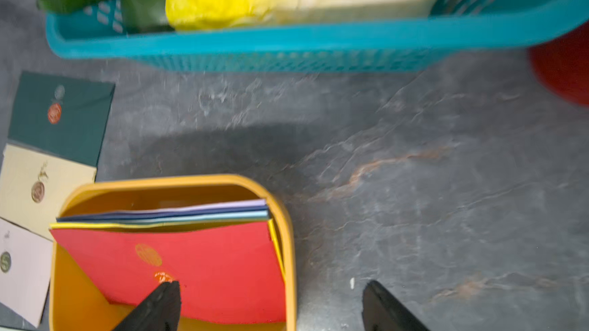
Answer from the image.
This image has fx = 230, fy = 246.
Reading the photo right to left like a line of Arabic text, do you come to the dark green paper envelope at (62,108) before or after the photo's centre?
after
Does a band rising from the image's bottom edge touch the cream paper envelope at (39,179) before it touches the dark green paper envelope at (62,108)?
yes
